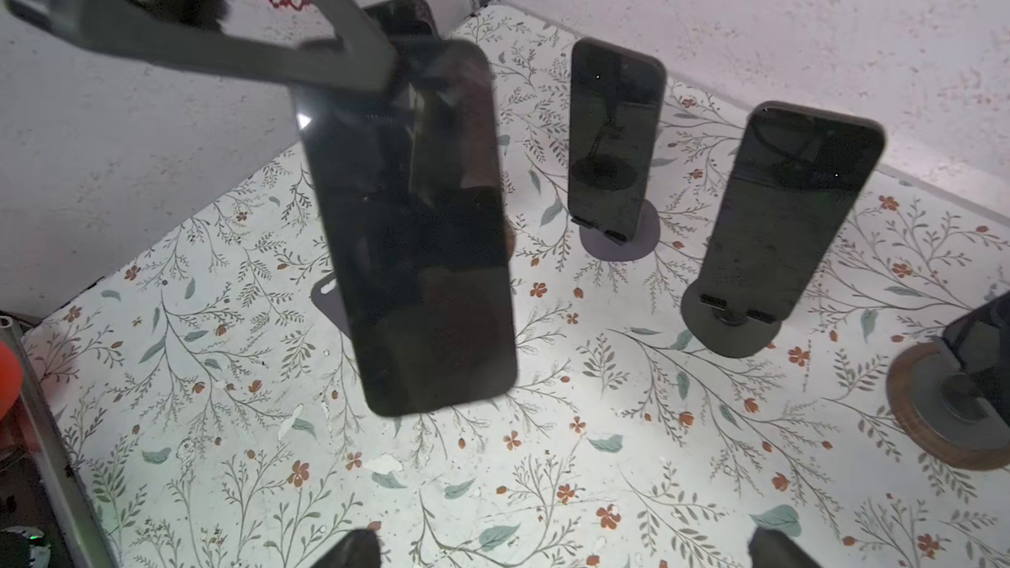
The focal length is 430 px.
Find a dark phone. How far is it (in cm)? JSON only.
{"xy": [616, 76], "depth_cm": 29.2}
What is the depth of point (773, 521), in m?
0.31
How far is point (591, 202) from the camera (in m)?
0.38
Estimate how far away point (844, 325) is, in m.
0.37
